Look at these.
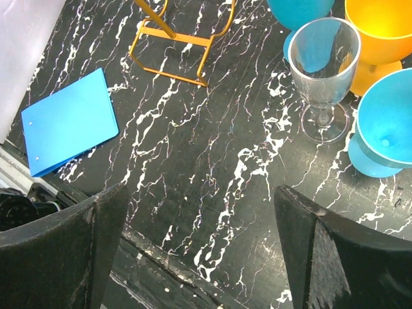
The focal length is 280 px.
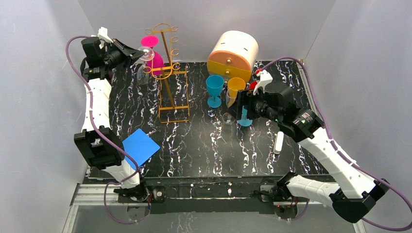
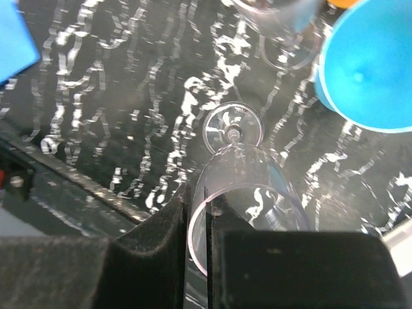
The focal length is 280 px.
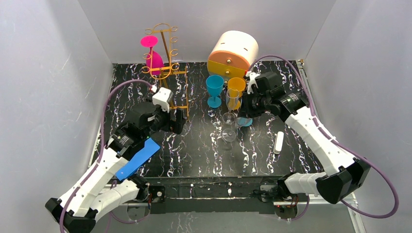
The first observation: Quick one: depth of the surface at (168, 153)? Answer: 499 millimetres
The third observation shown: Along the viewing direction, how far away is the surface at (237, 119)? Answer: 356 millimetres
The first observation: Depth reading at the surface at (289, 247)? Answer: 118 millimetres
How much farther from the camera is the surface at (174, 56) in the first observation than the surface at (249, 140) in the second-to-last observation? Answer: 170 millimetres
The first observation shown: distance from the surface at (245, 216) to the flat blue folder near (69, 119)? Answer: 423 millimetres
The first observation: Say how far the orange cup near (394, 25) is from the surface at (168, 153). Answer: 368 millimetres
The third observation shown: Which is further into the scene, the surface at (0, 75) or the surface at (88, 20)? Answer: the surface at (0, 75)
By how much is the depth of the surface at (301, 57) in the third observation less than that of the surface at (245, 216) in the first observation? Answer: 107 millimetres
